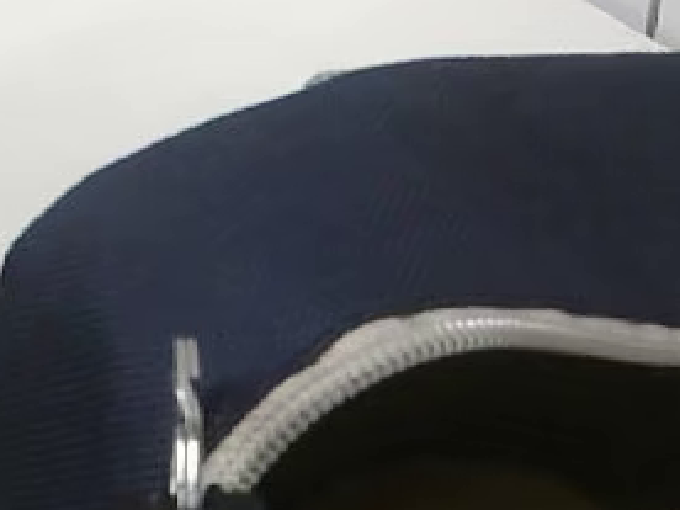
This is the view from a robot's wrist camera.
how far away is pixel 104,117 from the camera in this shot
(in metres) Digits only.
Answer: 0.59
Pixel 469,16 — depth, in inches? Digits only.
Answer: 24
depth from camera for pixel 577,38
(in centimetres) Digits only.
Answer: 60
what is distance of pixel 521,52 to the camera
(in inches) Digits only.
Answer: 23
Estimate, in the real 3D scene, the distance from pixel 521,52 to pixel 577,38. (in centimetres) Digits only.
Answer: 3
